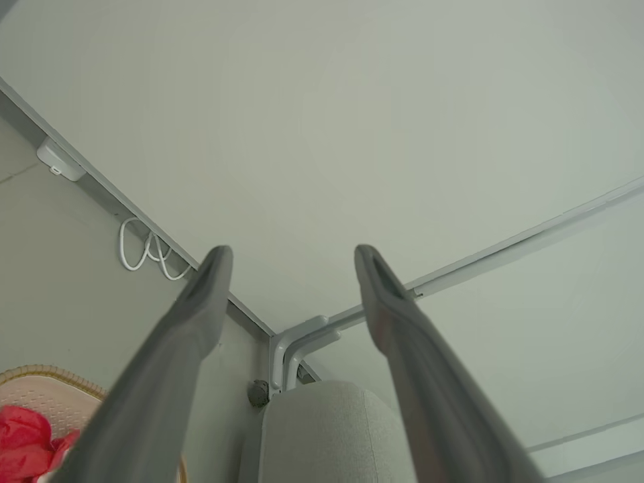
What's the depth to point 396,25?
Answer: 54.6 centimetres
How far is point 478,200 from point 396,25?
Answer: 41.4 centimetres
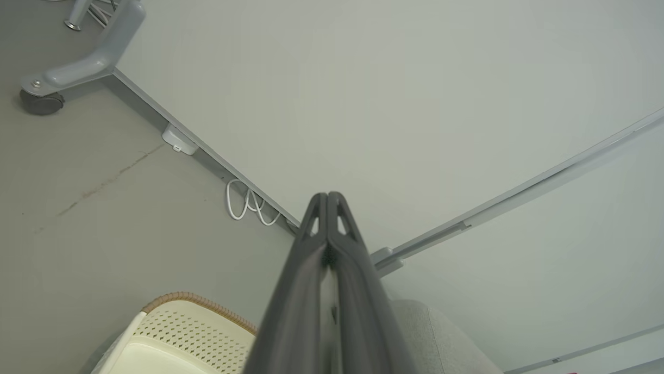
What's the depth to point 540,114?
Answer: 64.8 centimetres
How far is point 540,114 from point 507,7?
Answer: 28.0 centimetres
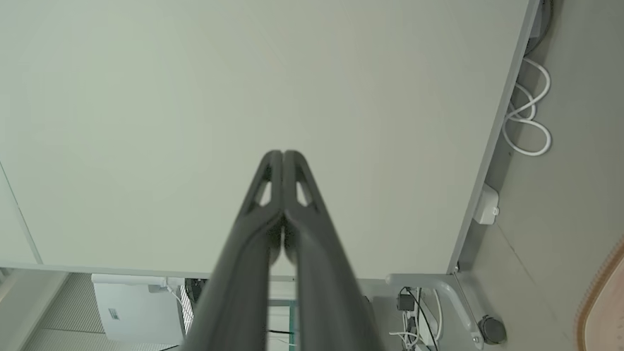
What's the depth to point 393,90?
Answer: 72.6 centimetres
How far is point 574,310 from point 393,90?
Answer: 53.2 centimetres
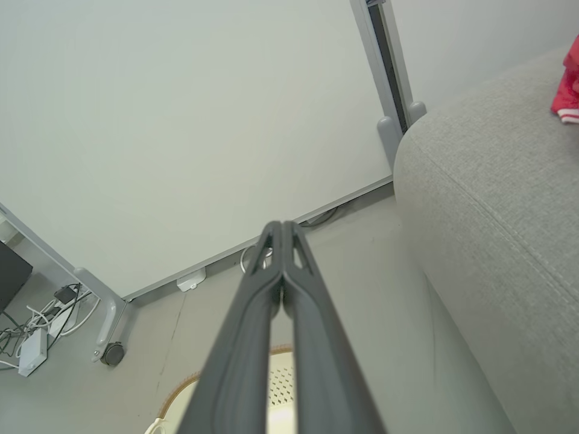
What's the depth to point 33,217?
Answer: 76.1 centimetres
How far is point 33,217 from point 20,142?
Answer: 21.3 centimetres
